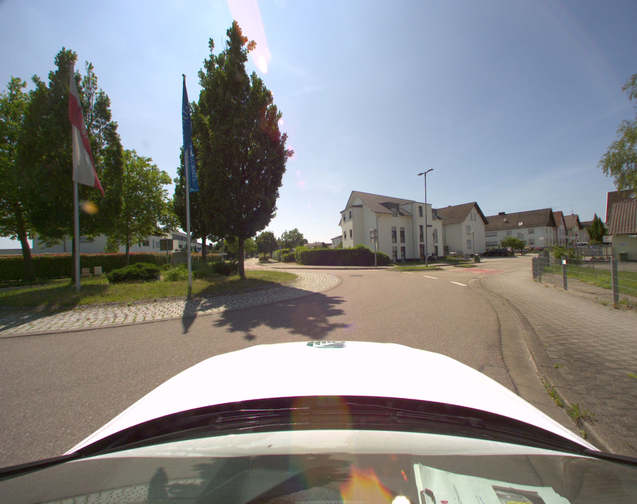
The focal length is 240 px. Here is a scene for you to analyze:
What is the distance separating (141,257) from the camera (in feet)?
105

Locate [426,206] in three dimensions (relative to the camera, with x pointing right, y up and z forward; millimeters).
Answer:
(15629, 6485, 35939)

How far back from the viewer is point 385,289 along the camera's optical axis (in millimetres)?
9141

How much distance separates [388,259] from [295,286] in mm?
19901

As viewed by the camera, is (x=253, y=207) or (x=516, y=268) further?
(x=516, y=268)

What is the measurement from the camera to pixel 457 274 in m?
16.1

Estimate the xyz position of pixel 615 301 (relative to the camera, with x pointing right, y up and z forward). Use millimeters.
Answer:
(6910, -1183, 5621)

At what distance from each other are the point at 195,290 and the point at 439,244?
40.2 metres

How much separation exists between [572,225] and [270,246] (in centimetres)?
10037

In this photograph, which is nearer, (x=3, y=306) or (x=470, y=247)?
(x=3, y=306)

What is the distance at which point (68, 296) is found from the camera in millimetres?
7452

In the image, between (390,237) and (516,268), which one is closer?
(516,268)

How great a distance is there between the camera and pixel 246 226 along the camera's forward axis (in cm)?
1012

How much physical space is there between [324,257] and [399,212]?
13859 millimetres

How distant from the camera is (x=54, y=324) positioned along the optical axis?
5141 millimetres

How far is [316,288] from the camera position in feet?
31.5

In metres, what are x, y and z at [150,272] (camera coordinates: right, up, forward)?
(-7.59, -0.96, 10.48)

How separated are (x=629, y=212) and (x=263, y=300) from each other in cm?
4049

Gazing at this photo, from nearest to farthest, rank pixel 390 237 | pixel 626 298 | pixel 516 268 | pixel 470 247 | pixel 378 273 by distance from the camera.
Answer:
1. pixel 626 298
2. pixel 378 273
3. pixel 516 268
4. pixel 390 237
5. pixel 470 247

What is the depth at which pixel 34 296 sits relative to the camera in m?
7.61

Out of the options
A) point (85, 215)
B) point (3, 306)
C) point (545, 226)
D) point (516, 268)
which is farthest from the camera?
point (545, 226)

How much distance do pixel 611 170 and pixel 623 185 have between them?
4.05 feet

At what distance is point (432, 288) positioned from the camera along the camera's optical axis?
9.46 meters
